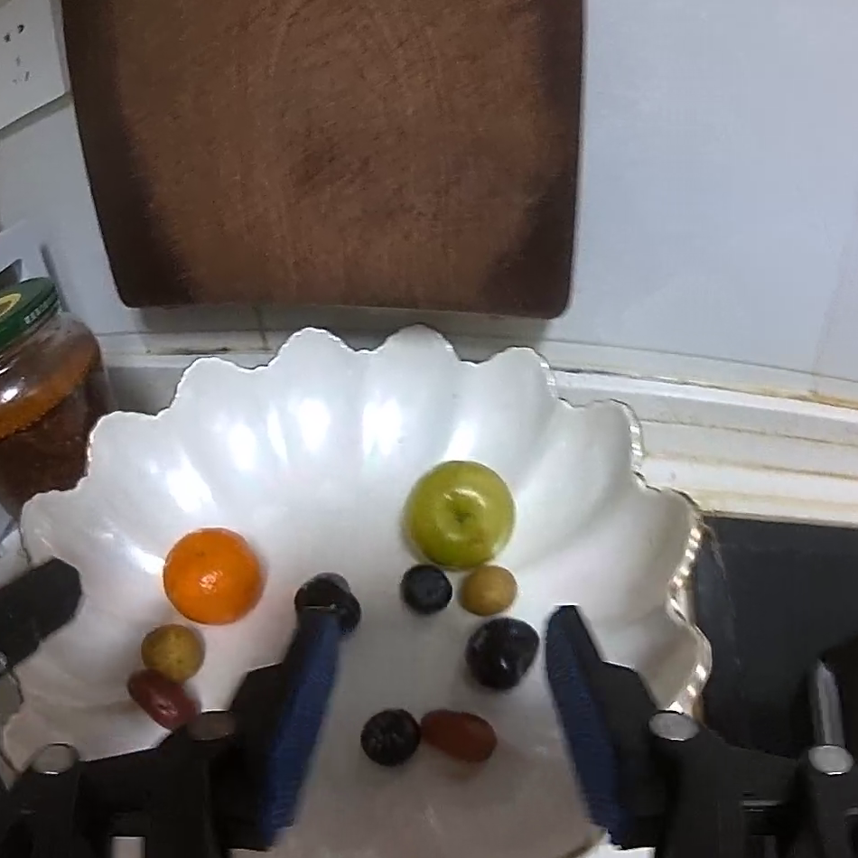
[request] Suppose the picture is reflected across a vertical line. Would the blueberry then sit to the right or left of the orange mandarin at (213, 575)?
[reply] Left
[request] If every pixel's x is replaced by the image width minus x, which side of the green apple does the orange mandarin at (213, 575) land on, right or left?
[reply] Right
